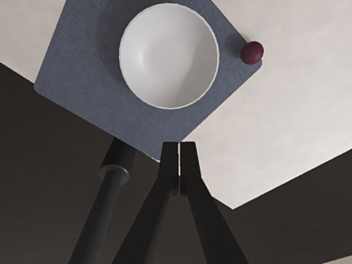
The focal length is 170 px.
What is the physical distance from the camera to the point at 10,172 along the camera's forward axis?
5.319 ft

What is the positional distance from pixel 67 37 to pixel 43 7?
0.162 ft

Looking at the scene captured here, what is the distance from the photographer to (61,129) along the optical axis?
1.36 metres

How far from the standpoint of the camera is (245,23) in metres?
0.30

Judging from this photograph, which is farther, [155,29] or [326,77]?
[326,77]

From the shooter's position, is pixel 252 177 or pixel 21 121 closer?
pixel 252 177

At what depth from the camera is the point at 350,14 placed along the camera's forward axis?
30.0cm

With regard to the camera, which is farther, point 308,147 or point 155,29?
point 308,147

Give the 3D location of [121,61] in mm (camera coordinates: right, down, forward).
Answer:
(-95, -123, 299)

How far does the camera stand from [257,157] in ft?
1.62

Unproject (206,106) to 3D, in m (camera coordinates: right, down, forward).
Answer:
(0.069, -0.058, 0.397)

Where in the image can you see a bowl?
(169, 55)

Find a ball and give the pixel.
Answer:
(252, 53)

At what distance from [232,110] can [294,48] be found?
0.16m

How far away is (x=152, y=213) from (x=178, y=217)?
7.558ft

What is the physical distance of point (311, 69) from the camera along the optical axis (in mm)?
353

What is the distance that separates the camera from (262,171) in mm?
528

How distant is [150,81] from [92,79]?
0.12 m

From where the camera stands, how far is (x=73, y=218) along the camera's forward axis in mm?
2100
